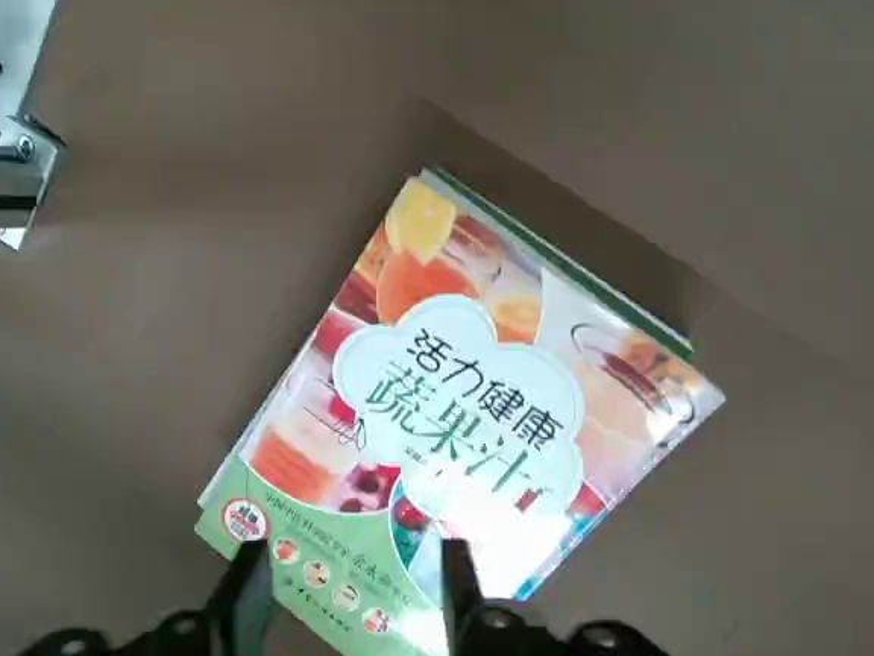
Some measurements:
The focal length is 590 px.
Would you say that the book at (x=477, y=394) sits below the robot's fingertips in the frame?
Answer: No.
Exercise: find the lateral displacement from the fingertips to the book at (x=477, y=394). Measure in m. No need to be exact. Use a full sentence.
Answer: In the left-right direction, the book at (x=477, y=394) is displaced from the claw by 0.05 metres to the right.
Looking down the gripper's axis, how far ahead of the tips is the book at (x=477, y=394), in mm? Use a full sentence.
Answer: The gripper's remaining advance to be level with the book at (x=477, y=394) is 142 millimetres.
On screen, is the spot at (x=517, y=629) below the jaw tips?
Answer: Yes.
